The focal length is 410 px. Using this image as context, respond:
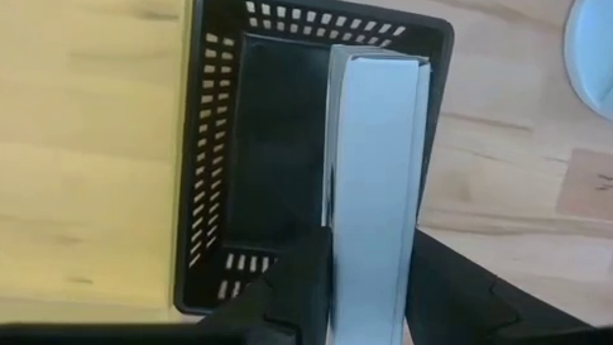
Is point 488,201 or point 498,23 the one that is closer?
point 498,23

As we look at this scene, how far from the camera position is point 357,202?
8.6 cm

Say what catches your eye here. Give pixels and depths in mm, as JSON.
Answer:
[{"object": "white bar", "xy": [372, 157], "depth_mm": 83}, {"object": "black slotted basket", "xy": [262, 130], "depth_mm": 239}]

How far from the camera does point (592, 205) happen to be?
26.4cm

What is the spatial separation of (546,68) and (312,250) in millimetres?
223

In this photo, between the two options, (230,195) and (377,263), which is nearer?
(377,263)

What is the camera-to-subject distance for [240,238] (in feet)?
0.826

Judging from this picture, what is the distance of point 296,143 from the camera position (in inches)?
9.51

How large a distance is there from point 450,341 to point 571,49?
23.1 cm

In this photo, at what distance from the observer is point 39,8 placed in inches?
8.70

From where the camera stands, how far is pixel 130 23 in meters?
0.224

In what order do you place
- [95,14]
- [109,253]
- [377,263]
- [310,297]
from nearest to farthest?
[310,297]
[377,263]
[95,14]
[109,253]

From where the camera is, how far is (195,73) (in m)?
0.177

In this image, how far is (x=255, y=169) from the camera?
24.4cm

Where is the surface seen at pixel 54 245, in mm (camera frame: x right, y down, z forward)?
(-151, 44, 254)

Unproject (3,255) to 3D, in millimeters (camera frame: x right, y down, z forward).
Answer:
(-182, 50, 254)

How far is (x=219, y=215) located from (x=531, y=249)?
0.206 metres

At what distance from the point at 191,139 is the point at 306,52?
0.281 feet
